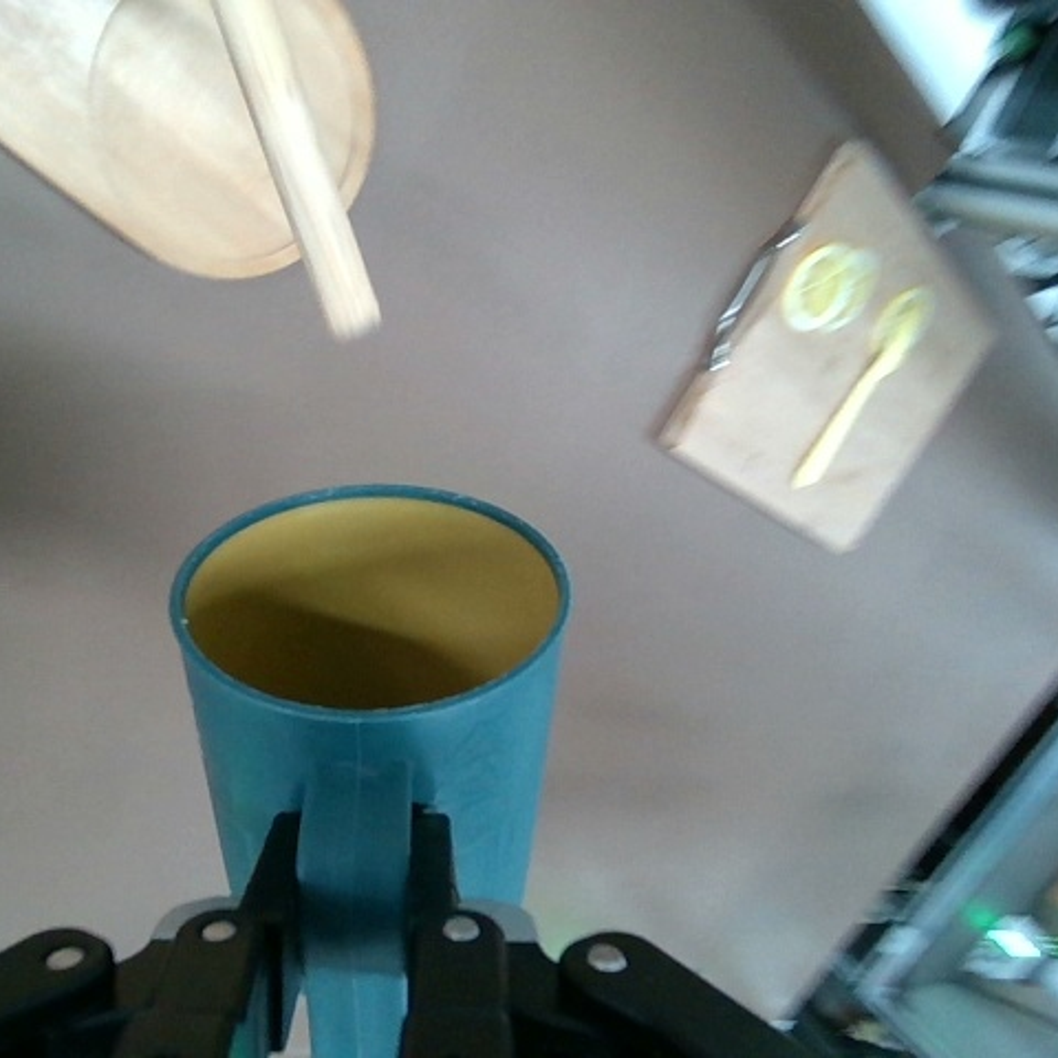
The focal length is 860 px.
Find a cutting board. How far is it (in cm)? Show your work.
Position in the image: (746, 424)
Edges: (752, 502), (925, 228)
Size in the image = sqrt((925 - 752)^2 + (502 - 228)^2) = 324 px
Actual size: about 24.1 cm
Depth = focal length * actual size / size in the image = 860 * 24.1 / 324 = 64.0 cm
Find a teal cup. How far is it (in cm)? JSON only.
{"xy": [369, 629], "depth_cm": 20.5}
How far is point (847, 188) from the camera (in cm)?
58.6
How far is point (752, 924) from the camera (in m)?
1.26
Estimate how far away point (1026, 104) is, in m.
0.62
